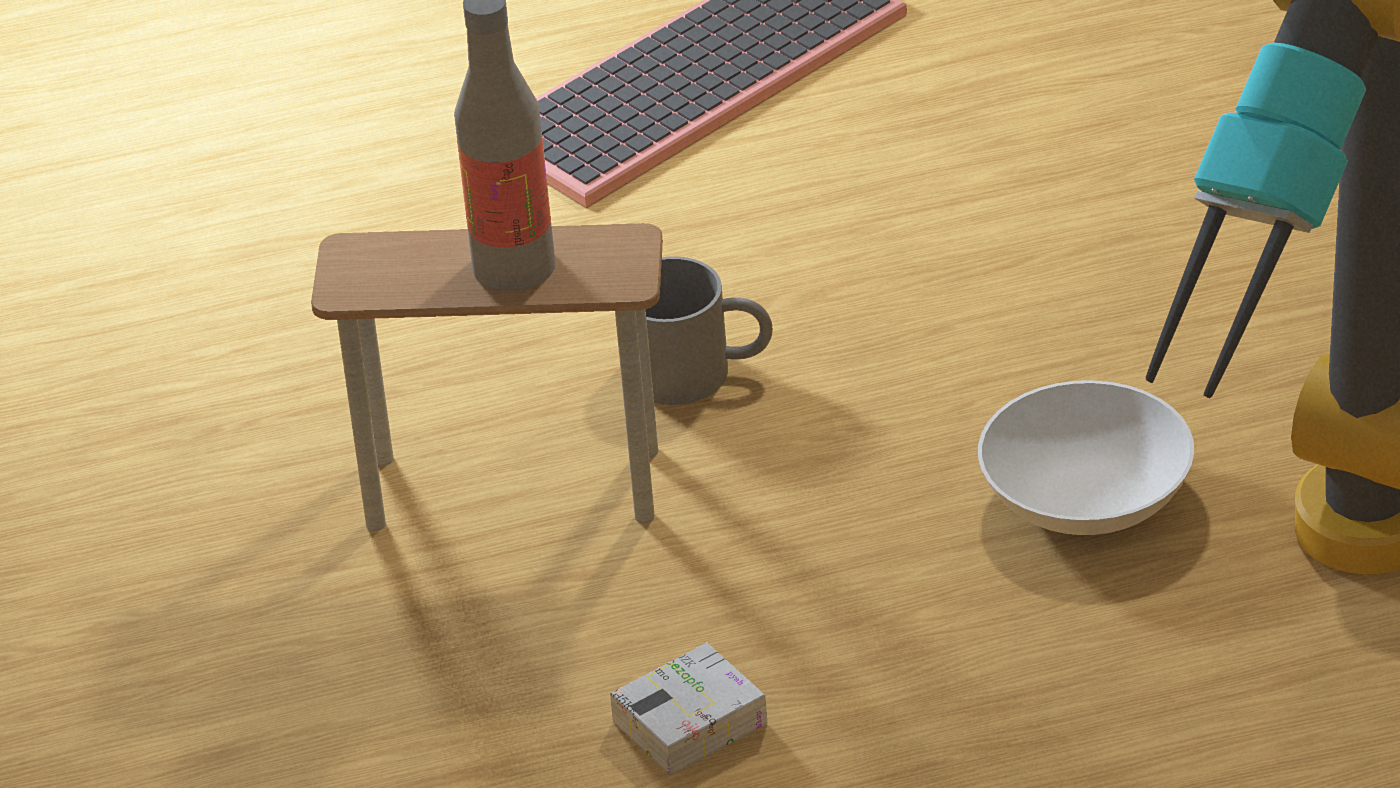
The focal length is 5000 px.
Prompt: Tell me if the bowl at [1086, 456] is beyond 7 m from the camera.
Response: no

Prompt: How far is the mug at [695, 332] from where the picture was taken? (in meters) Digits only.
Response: 3.75

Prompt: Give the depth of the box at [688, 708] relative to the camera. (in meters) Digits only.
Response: 3.49

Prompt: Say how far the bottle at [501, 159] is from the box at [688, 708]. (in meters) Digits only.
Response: 0.40

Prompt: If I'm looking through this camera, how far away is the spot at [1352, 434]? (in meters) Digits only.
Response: 3.53

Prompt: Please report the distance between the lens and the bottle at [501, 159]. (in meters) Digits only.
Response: 3.50

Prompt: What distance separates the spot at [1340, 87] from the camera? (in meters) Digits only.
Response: 3.19

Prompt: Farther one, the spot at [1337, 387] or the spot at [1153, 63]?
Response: spot at [1153, 63]

